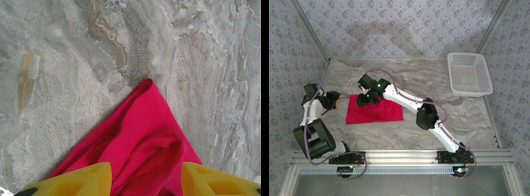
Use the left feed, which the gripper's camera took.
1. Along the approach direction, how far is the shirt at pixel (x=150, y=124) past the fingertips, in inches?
4.7 inches
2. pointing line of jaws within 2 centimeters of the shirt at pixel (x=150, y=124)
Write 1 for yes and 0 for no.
0
